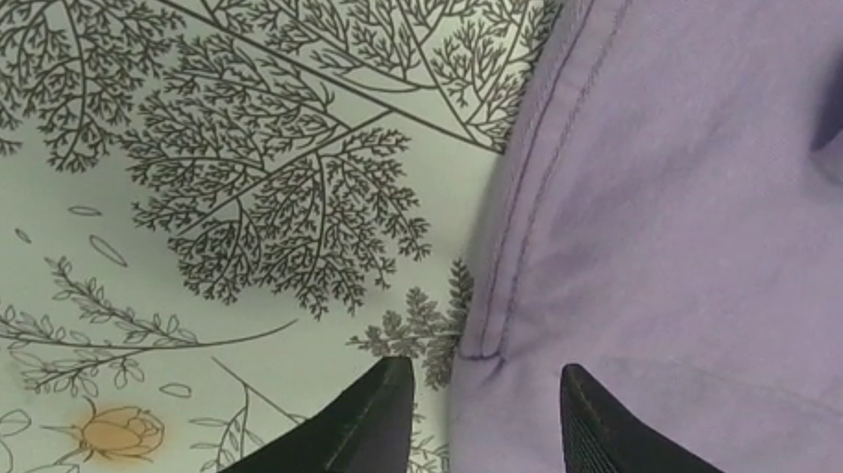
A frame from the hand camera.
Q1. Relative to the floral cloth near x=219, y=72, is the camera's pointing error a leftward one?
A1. No.

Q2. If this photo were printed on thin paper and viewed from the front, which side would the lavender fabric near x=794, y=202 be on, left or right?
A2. Right.

